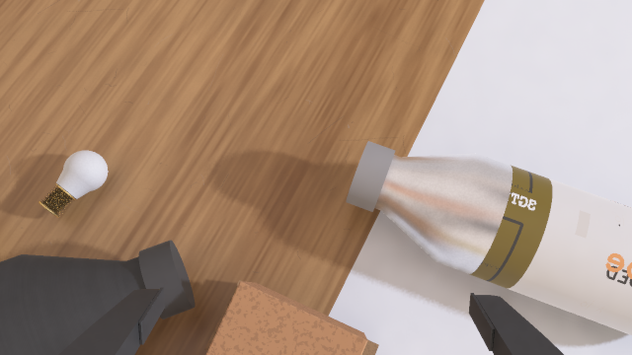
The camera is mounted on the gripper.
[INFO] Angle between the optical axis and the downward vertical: 21°
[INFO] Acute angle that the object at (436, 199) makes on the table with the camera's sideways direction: 21°
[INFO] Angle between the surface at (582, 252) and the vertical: 69°
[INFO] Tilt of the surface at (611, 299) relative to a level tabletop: 52°
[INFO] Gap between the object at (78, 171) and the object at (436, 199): 4.6 inches
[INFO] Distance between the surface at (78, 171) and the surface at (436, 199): 6.4 inches
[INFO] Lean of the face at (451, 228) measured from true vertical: 44°
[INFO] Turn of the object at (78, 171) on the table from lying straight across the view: 54°
